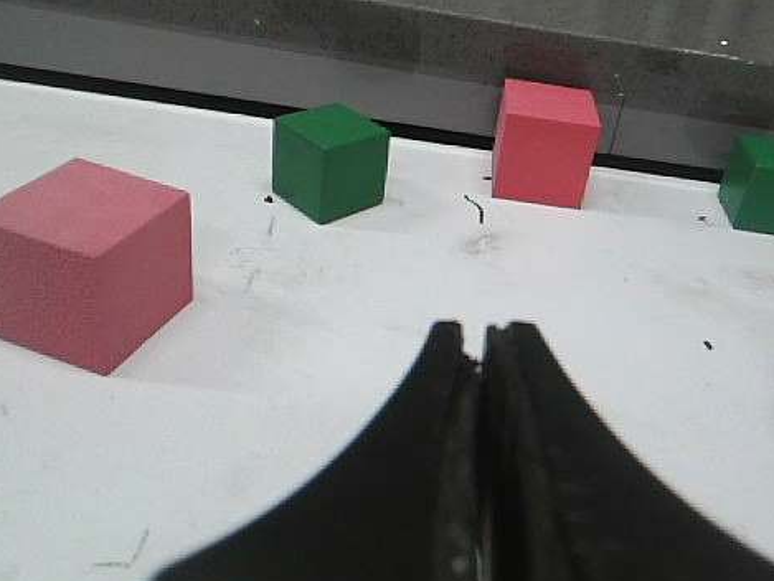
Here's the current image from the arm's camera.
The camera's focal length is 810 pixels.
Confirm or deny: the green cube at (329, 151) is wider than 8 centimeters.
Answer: No
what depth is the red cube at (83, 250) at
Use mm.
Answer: 311 millimeters
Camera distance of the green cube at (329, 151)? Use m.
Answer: 0.441 meters
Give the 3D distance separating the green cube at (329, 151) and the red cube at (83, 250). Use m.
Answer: 0.153 meters
